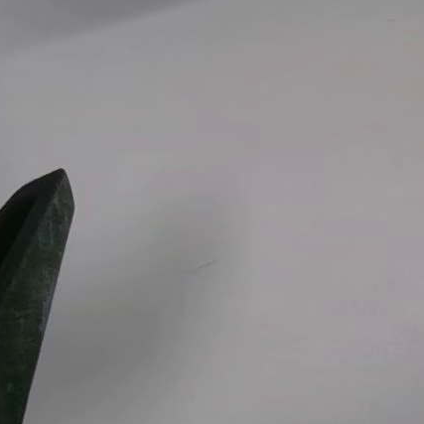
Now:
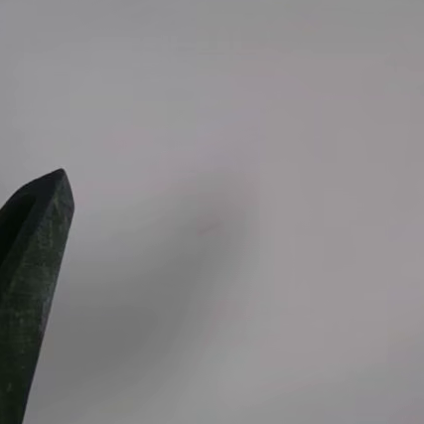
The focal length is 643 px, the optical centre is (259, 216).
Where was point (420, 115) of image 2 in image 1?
[405, 161]
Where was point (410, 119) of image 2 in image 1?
[395, 165]
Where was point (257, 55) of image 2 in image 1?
[250, 106]
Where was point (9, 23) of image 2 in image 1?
[15, 78]
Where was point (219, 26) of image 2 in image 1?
[214, 79]
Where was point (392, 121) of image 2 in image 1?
[378, 167]
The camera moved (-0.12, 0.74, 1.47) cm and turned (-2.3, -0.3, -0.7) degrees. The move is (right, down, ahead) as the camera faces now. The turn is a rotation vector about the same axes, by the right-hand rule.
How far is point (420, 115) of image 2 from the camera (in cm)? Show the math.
Same point in image 1: (405, 161)
Lens distortion: small
Corrected for the turn = (405, 161) rotated by (2.3, 0.3, 0.7) degrees = (410, 137)
Shift in y = 137 - 115 = 22 px
Pixels from centre = 137 - 216 = -79 px
Depth = (focal length * move down - pixels from centre * move ahead) / shift = (643 * 0.74 - (-79) * 1.47) / 22 = (475.82 - (-116.13)) / 22 = 591.95 / 22 = 26.9 cm
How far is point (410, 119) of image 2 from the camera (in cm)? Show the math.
Same point in image 1: (395, 165)
Lens distortion: small
Corrected for the turn = (395, 165) rotated by (2.3, 0.3, 0.7) degrees = (400, 141)
Shift in y = 141 - 119 = 22 px
Pixels from centre = 141 - 216 = -75 px
Depth = (focal length * move down - pixels from centre * move ahead) / shift = (643 * 0.74 - (-75) * 1.47) / 22 = (475.82 - (-110.25)) / 22 = 586.07 / 22 = 26.6 cm
